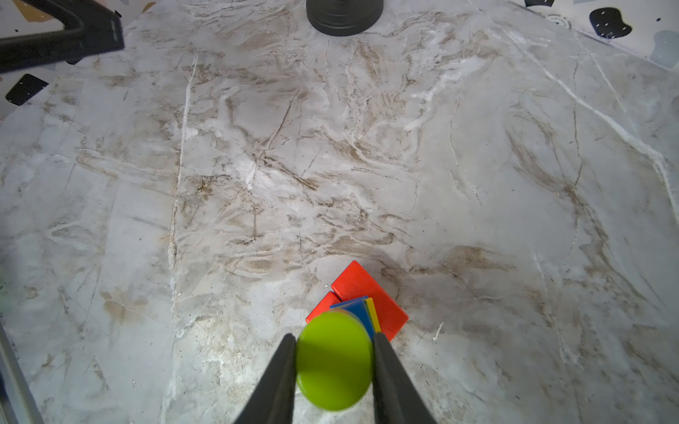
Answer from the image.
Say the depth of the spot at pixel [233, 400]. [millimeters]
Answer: 217 millimeters.
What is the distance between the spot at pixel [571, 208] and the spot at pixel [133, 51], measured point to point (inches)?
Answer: 24 inches.
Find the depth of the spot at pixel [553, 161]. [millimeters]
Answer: 258 millimeters.
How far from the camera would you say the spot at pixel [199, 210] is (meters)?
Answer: 0.28 meters.
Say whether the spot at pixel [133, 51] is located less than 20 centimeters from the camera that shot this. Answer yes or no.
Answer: No.
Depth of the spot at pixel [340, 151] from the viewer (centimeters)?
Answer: 29 centimeters.
